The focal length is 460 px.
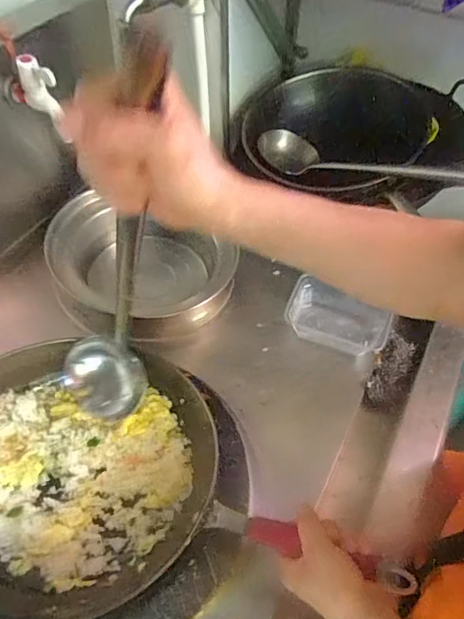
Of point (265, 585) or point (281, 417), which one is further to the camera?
point (281, 417)

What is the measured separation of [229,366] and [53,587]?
401 mm

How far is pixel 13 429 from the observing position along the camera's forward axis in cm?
55.9

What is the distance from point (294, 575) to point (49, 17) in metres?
0.766

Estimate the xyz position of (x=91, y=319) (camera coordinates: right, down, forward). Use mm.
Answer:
(-218, 24, 737)

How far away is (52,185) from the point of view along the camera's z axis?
0.877 meters

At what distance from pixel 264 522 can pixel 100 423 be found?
0.261 metres

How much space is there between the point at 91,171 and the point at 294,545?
351mm

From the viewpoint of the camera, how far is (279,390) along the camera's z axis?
728 millimetres

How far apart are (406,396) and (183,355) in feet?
1.190

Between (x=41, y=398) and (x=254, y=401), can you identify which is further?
(x=254, y=401)

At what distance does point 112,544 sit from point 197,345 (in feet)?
1.136

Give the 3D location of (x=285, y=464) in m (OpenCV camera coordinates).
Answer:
(0.083, 0.244, 0.672)

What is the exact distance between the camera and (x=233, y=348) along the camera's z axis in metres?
0.767

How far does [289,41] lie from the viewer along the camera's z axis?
997 millimetres

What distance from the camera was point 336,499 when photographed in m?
0.594

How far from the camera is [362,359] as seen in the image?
0.736 metres

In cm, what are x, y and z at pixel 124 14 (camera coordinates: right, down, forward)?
(-13.6, -37.3, 68.0)

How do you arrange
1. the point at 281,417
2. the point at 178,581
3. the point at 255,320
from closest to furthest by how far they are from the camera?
1. the point at 178,581
2. the point at 281,417
3. the point at 255,320

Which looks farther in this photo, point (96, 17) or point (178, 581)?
point (96, 17)

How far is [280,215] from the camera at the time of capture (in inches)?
13.23

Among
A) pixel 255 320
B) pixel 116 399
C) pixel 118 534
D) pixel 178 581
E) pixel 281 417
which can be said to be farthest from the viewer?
pixel 255 320

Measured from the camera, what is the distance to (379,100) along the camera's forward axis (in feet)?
3.024
